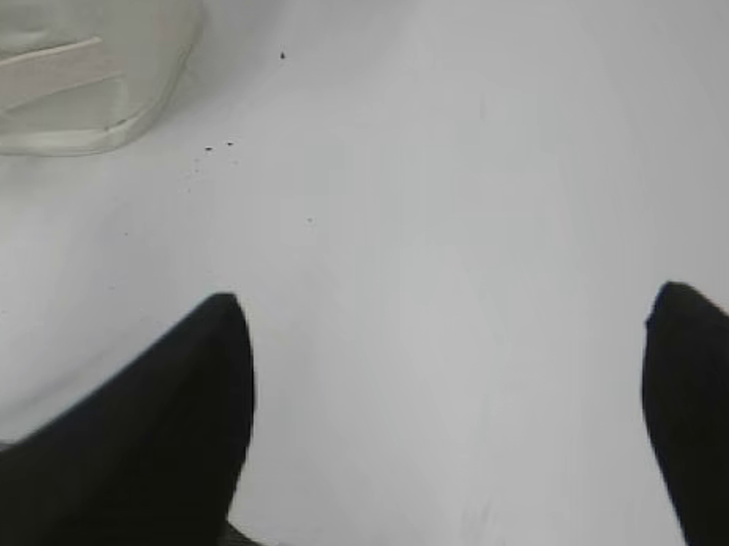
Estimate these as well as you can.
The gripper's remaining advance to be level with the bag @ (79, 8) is 245 mm.
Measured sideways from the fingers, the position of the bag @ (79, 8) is 157 mm left.
